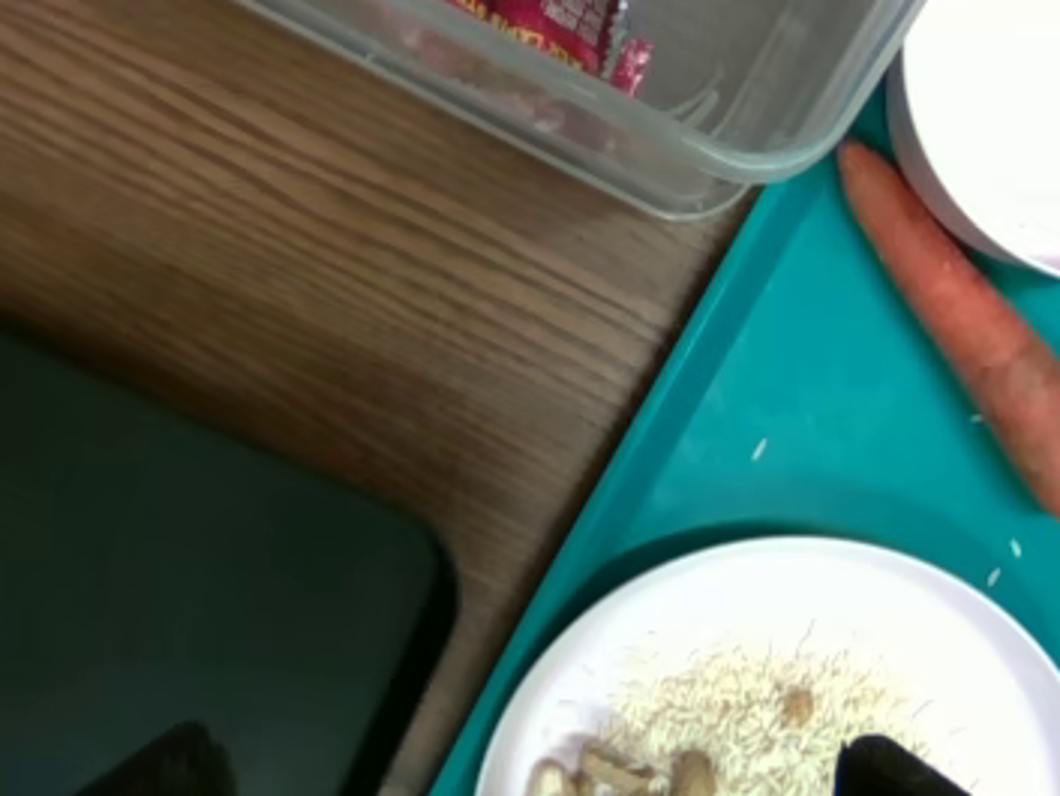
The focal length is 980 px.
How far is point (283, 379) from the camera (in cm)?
29.5
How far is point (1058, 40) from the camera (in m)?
0.28
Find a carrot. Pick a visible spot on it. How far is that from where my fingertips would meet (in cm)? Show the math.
Where the fingertips would meet: pixel (527, 774), depth ≈ 9.5 cm
Carrot: pixel (1046, 416), depth ≈ 27.0 cm
Forward = object depth - fingertip depth = 27.0 - 9.5 = 17.5 cm
Right of the fingertips ≈ 14.2 cm
Down from the fingertips ≈ -3.7 cm
Total distance = sqrt(forward^2 + right^2 + down^2) = sqrt(17.5^2 + 14.2^2 + (-3.7)^2) = 22.8 cm
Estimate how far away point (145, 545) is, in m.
0.29
